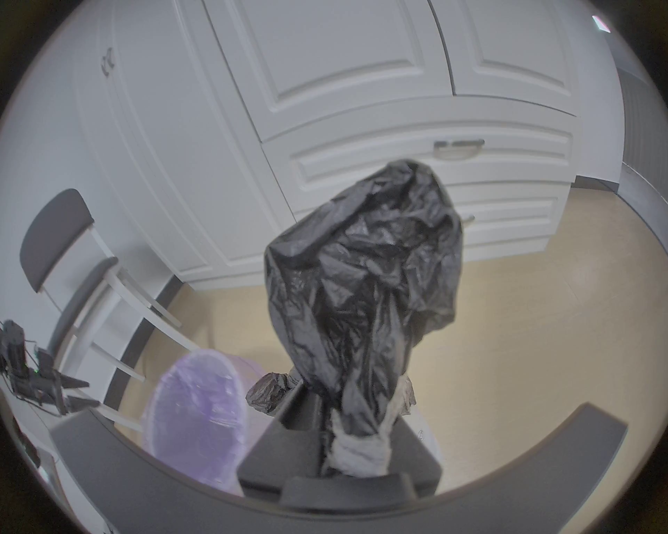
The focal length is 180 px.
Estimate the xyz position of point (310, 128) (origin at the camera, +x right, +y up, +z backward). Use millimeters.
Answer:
(-47, 273, -299)

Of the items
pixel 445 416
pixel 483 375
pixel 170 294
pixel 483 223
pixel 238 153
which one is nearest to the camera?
pixel 445 416

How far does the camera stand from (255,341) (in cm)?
51.6

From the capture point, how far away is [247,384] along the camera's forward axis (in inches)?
7.36

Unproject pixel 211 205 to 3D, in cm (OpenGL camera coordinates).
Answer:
(-36.1, 18.2, -45.0)

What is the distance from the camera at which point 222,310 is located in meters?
0.666

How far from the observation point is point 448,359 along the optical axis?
0.328 metres

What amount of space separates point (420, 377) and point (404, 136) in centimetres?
48.8

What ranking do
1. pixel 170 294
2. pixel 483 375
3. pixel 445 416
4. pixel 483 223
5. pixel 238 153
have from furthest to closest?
pixel 170 294
pixel 483 223
pixel 238 153
pixel 483 375
pixel 445 416

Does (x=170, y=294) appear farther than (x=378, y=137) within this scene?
Yes

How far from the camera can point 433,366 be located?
331mm

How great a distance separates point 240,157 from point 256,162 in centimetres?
4.2

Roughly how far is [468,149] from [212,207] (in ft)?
2.155

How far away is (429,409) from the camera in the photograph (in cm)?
27.3

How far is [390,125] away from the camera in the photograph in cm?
27.6

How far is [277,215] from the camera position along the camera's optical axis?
0.456 metres

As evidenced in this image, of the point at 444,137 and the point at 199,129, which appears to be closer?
the point at 444,137

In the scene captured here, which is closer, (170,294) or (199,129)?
(199,129)

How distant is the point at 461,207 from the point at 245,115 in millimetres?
528

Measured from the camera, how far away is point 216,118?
28.1cm

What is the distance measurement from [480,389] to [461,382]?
45mm

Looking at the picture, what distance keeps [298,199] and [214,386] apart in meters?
0.430

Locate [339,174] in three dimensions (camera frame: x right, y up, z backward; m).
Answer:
(0.011, 0.200, -0.361)
